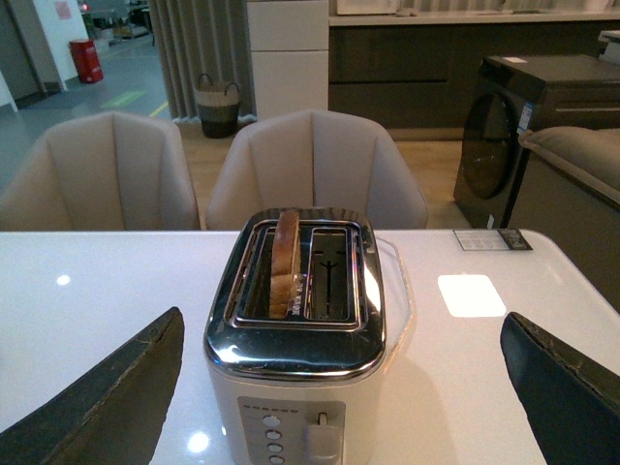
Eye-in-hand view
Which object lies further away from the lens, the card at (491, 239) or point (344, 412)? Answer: The card at (491, 239), I'd say.
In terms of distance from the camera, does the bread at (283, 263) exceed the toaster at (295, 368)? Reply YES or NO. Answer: YES
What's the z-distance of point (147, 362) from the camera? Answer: The depth is 80mm.
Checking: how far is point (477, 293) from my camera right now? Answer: Somewhere near 631mm.
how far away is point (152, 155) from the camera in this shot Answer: The camera is 915mm from point (152, 155).
